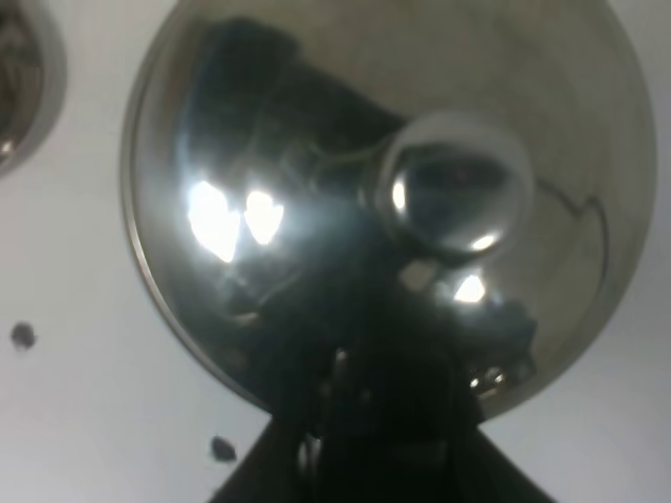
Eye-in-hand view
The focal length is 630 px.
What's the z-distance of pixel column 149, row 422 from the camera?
237 mm.
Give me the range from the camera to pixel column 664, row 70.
274 mm.
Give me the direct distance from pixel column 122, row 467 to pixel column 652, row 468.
202 mm.
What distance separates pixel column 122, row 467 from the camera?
234 mm.
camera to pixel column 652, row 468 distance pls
248 mm.
